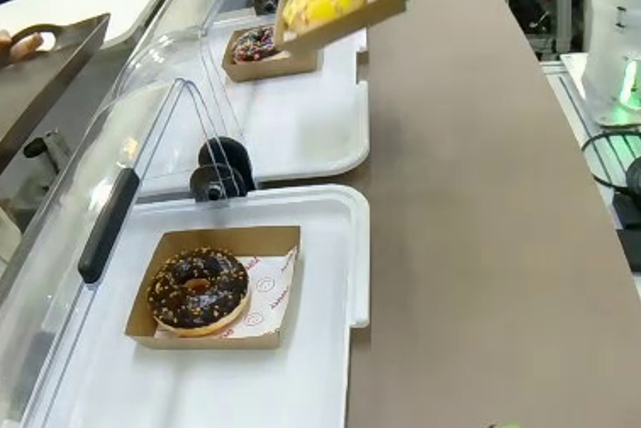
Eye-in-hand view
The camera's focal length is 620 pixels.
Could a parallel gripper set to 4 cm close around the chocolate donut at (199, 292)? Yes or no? no
